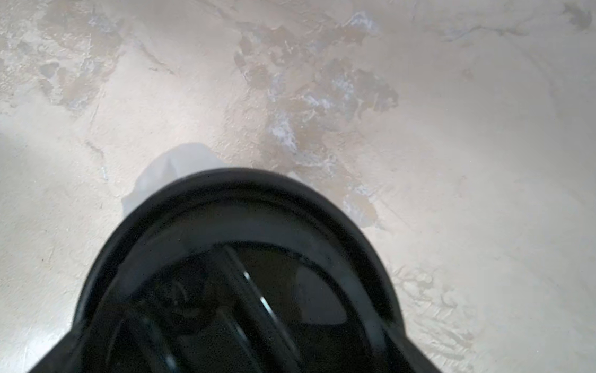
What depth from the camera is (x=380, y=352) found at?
99mm

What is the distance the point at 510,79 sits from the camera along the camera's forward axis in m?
0.303

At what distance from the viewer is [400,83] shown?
291 mm

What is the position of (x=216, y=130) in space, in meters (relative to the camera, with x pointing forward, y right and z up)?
(0.270, -0.065, 0.041)

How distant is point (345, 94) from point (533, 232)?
0.167 metres

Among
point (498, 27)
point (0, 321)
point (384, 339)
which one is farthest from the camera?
point (498, 27)

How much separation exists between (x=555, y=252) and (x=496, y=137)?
0.088 metres

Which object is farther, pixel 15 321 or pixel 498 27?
pixel 498 27

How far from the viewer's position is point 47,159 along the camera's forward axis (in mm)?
251

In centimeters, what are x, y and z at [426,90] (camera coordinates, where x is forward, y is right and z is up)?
(29.4, 9.6, 7.0)

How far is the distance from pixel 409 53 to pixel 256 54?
119mm

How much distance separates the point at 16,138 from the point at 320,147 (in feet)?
0.791

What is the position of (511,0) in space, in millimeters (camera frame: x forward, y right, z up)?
(303, 164, 138)

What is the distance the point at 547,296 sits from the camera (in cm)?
30.9

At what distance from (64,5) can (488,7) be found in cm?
34.0

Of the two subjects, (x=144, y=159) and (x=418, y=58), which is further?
(x=418, y=58)

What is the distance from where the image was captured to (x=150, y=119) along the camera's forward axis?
0.263 m

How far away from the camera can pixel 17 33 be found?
24.5 centimetres

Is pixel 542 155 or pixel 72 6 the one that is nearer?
pixel 72 6

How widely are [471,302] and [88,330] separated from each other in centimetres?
27.8

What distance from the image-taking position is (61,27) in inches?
9.84

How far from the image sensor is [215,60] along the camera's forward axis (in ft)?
0.882

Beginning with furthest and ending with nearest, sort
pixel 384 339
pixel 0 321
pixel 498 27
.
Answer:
pixel 498 27, pixel 0 321, pixel 384 339
